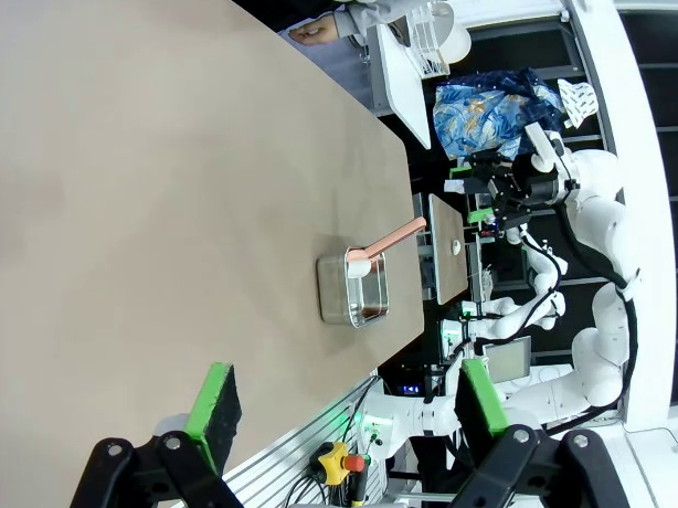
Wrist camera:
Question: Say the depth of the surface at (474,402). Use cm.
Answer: 12.5 centimetres.

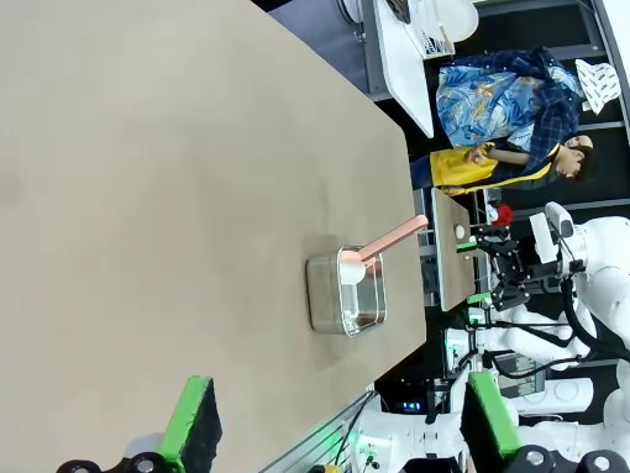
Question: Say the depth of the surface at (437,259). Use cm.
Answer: 204.6 centimetres.

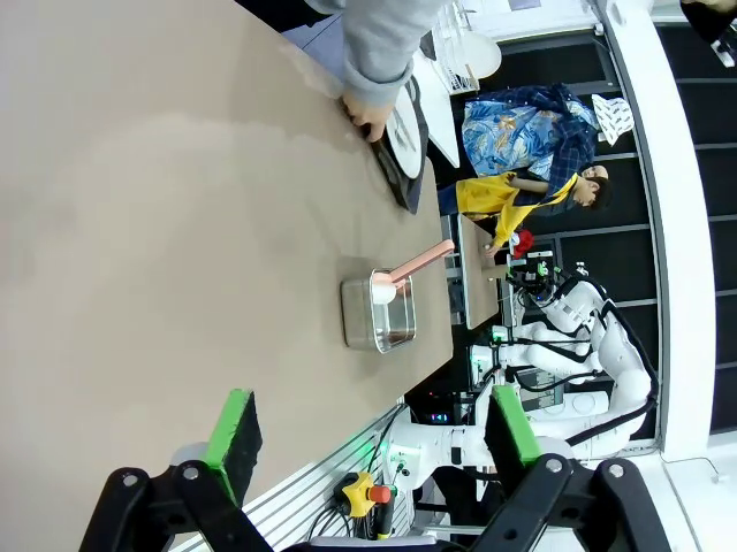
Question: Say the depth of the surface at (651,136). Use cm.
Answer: 369.6 centimetres.

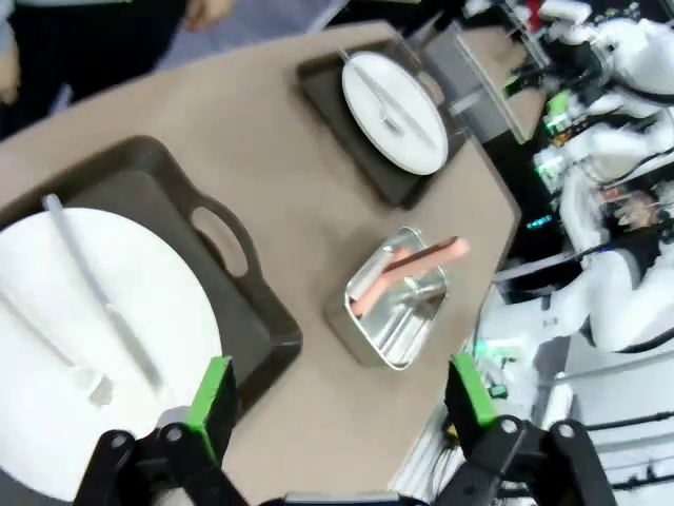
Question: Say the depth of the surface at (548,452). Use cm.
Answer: 8.6 centimetres.

